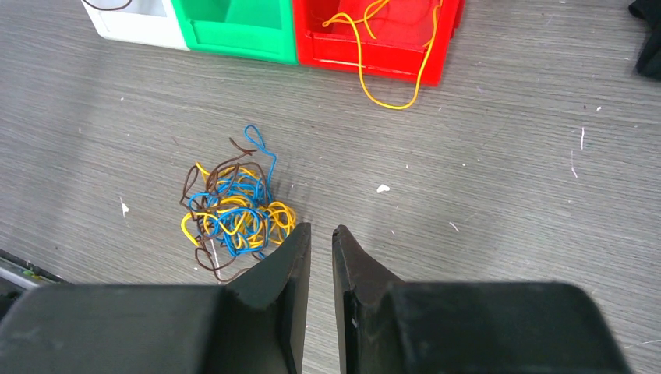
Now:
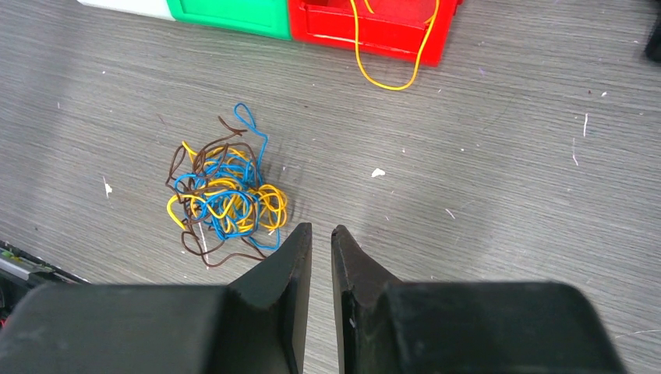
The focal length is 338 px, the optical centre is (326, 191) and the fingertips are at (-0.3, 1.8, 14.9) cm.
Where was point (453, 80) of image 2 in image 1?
[452, 99]
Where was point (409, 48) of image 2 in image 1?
[410, 70]
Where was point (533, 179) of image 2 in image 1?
[534, 192]
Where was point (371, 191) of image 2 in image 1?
[376, 206]
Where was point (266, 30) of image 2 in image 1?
[274, 57]
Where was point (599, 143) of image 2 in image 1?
[596, 156]
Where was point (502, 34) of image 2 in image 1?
[498, 54]
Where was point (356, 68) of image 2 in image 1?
[360, 89]
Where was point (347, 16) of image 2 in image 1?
[350, 42]
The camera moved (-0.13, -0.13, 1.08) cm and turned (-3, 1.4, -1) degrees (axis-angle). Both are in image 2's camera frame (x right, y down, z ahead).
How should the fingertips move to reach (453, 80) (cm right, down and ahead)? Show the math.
Same point in image 1: (452, 99)
Lens distortion: small
With the camera's turn undone = (452, 99) rotated by (3, -1.4, 1) degrees = (446, 83)
Parallax in x = 446 − 453 = -7 px, too small to triangulate
Estimated depth ≈ 26.8 cm
Right of the camera = (x − centre x) × depth ÷ focal length = (453 − 326) × 26.8 ÷ 338 = 10.1 cm
Down from the camera = (y − centre y) × depth ÷ focal length = (80 − 191) × 26.8 ÷ 338 = -8.8 cm
Offset = (right, down, depth) − fingertips = (10.1, -8.8, 26.8) − (-0.3, 1.8, 14.9) = (10.4, -10.6, 11.9) cm
Between the fingers? no
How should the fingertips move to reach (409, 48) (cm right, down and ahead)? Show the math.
Same point in image 1: (410, 70)
Lens distortion: small
With the camera's turn undone = (410, 70) rotated by (3, -1.4, 1) degrees = (405, 52)
Parallax in x = 405 − 409 = -4 px, too small to triangulate
Estimated depth ≈ 24.5 cm
Right of the camera = (x − centre x) × depth ÷ focal length = (409 − 326) × 24.5 ÷ 338 = 6.0 cm
Down from the camera = (y − centre y) × depth ÷ focal length = (48 − 191) × 24.5 ÷ 338 = -10.4 cm
Offset = (right, down, depth) − fingertips = (6.0, -10.4, 24.5) − (-0.3, 1.8, 14.9) = (6.3, -12.2, 9.6) cm
Between the fingers? no
